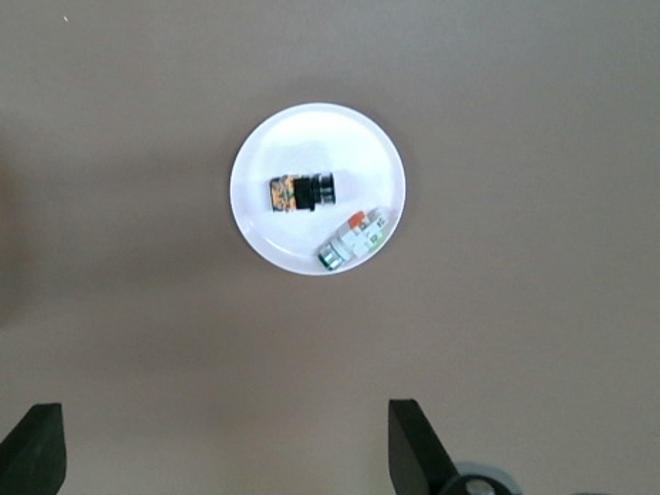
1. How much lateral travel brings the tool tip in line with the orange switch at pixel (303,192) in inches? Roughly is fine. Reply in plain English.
Best guess: 2 inches to the right.
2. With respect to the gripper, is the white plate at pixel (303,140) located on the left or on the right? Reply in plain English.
For the white plate at pixel (303,140), it's right.
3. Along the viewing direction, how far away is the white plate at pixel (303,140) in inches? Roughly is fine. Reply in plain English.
Somewhere near 23 inches.
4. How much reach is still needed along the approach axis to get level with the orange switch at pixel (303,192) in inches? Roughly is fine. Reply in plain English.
That'd be 16 inches.
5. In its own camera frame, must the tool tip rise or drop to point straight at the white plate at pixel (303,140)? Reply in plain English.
Move the hand up.
